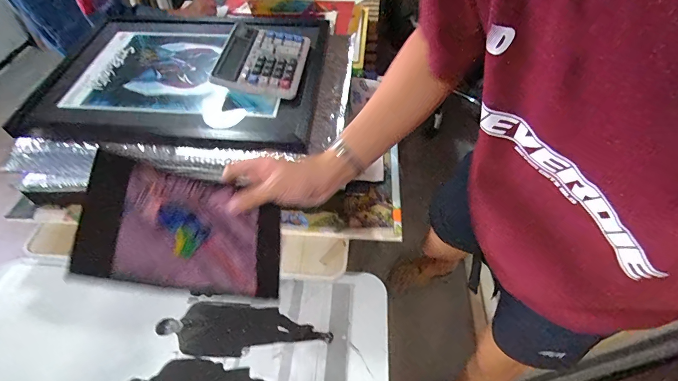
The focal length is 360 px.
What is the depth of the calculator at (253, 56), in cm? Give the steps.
Edge pixels: (220, 53), (303, 72)
Physical span ~ 16.7 cm
Apparent span = sqrt((303 - 220)**2 + (72 - 53)**2) = 85 px
Distance from the camera = focal length * physical span / apparent span = 360 * 16.7 / 85 = 70.7 cm
